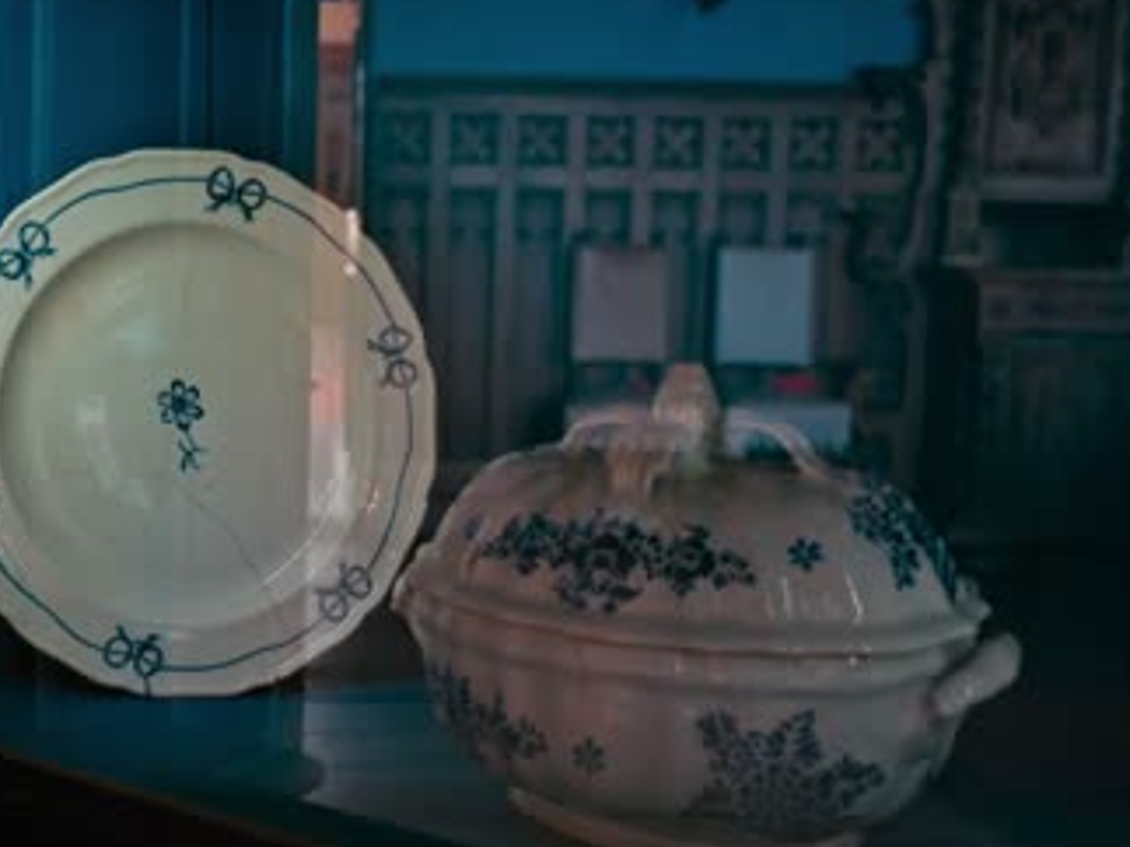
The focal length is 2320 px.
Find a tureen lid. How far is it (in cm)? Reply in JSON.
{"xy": [694, 540], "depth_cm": 106.1}
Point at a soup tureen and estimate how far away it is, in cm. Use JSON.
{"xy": [697, 638], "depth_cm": 104.6}
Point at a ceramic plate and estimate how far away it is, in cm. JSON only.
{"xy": [190, 425], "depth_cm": 132.1}
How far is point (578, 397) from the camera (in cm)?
113.9
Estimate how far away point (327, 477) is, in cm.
127.7
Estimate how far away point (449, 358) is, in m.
1.200
